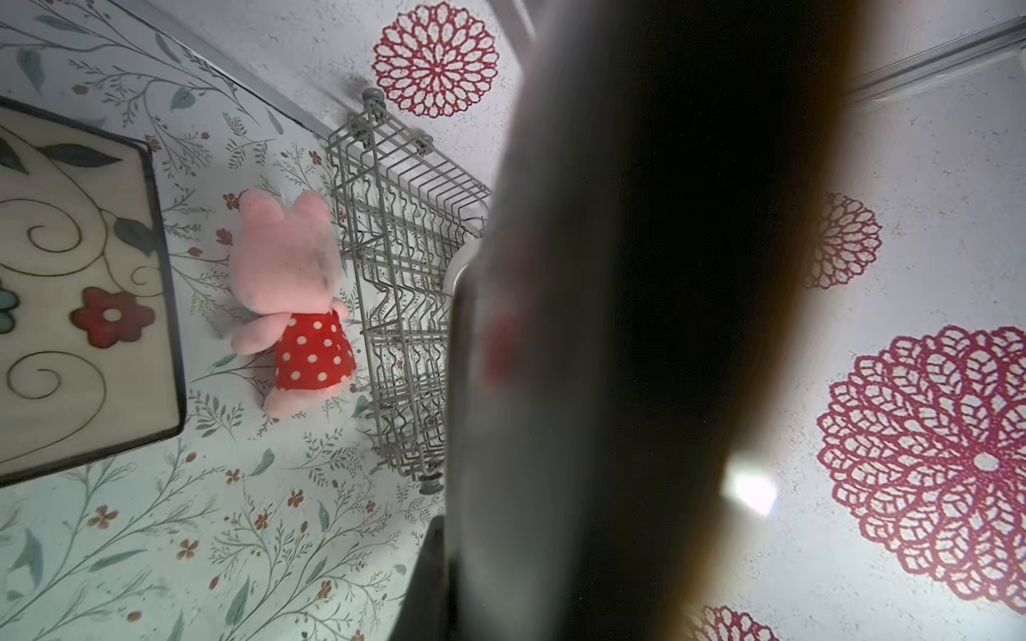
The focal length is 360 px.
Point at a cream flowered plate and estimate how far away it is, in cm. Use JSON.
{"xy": [72, 310], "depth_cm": 22.2}
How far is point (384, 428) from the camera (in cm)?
49.2
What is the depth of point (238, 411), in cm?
34.0
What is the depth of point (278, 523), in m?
0.351
